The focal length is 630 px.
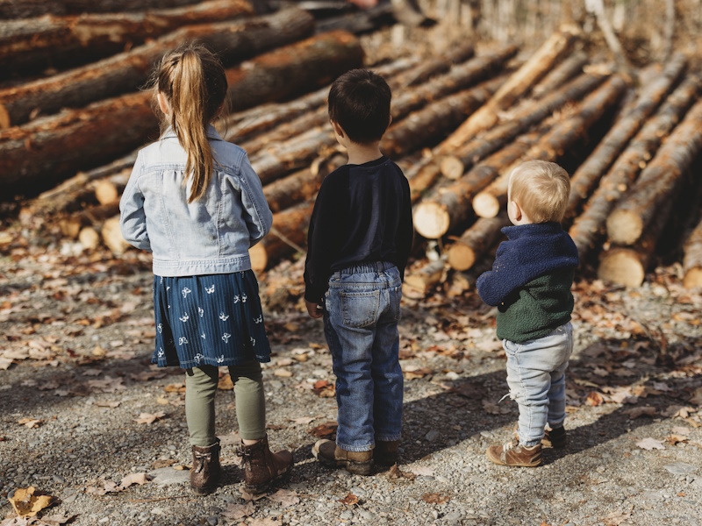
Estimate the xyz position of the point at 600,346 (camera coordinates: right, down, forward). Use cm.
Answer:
(208, 70, 529)

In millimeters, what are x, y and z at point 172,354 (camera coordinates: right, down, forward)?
(-856, 439, 3041)

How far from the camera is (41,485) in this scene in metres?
3.22

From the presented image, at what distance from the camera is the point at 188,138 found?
2.79m

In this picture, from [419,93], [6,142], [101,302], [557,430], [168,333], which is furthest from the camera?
[419,93]

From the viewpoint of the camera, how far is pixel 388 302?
3115 mm

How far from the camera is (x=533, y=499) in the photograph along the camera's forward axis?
3.16 m

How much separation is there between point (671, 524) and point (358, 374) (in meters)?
1.61

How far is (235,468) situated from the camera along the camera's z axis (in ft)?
11.1

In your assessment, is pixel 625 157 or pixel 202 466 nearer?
pixel 202 466

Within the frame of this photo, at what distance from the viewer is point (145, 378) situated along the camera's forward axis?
4625mm

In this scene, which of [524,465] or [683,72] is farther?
[683,72]

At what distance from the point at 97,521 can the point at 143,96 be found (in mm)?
7524

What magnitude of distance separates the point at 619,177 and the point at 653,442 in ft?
15.1

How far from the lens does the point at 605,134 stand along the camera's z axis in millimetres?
9898

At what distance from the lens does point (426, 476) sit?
3379 mm

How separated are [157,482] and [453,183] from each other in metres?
5.12

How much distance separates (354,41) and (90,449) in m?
9.65

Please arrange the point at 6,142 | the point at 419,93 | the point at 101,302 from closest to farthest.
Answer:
the point at 101,302 → the point at 6,142 → the point at 419,93

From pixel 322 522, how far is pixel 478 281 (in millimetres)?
1396

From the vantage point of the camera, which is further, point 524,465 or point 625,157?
point 625,157

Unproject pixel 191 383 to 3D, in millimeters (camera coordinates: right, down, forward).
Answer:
(-763, 578, 3041)

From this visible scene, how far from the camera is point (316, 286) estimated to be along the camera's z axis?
3.12m
